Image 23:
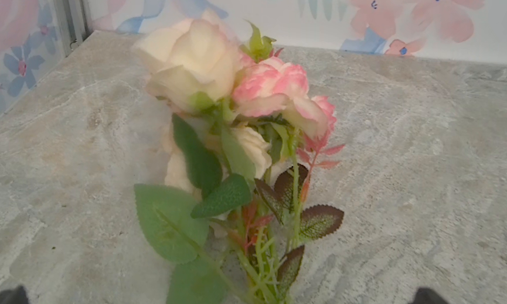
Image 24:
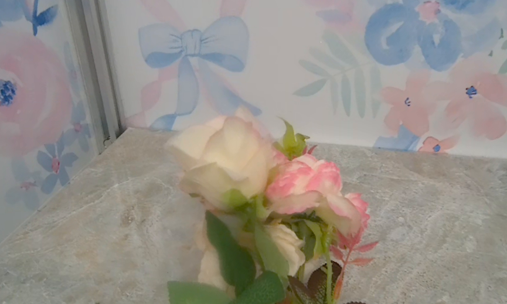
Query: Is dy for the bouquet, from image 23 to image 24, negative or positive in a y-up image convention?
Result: negative
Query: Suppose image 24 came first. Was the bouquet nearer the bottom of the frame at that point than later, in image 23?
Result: yes
